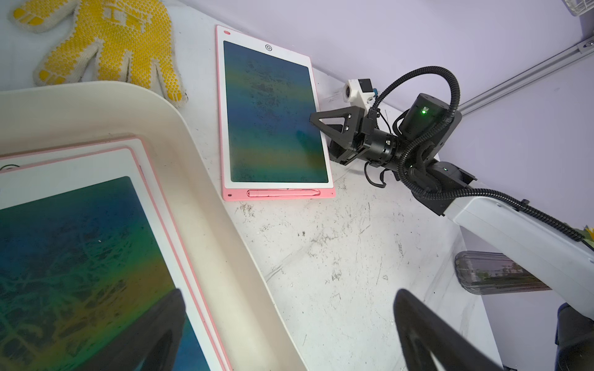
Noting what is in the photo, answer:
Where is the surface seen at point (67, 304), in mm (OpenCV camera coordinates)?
(-174, 88, 160)

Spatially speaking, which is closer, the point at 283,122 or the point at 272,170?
the point at 272,170

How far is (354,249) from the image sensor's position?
0.38m

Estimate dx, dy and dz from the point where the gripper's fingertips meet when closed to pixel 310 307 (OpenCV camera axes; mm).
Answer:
(25, 117, 204)

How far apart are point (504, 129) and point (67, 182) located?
979 millimetres

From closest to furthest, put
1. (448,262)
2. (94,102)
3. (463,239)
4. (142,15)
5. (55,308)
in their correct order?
(55,308), (94,102), (142,15), (448,262), (463,239)

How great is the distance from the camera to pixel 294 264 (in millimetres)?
306

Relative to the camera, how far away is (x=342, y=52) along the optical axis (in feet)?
1.57

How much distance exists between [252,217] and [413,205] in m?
0.44

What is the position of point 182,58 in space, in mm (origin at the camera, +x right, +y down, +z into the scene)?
(-161, -169, 303)

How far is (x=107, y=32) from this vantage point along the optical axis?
25.2cm

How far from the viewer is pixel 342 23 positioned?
418 mm

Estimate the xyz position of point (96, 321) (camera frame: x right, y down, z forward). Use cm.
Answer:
(-15.6, 10.4, 16.5)

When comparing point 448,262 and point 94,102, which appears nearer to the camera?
point 94,102

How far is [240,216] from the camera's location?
0.28 m

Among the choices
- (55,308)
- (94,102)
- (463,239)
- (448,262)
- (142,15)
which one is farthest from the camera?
(463,239)

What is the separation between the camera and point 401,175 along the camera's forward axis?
0.36 m

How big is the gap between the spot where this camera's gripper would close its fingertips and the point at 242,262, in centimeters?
13.3

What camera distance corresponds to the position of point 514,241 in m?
0.28

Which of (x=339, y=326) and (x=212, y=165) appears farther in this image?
(x=339, y=326)

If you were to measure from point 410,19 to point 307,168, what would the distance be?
36.4cm

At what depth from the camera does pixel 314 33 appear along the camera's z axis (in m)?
0.43

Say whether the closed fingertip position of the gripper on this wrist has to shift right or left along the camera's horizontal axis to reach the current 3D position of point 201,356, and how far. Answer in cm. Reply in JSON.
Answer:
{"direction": "left", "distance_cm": 8.4}

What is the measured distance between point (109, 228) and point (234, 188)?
13.5cm

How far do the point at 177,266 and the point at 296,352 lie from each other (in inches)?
5.35

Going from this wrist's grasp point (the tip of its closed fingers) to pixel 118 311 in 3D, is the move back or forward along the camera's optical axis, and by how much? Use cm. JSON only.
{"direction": "forward", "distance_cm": 7.8}

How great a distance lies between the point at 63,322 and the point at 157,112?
17.8 centimetres
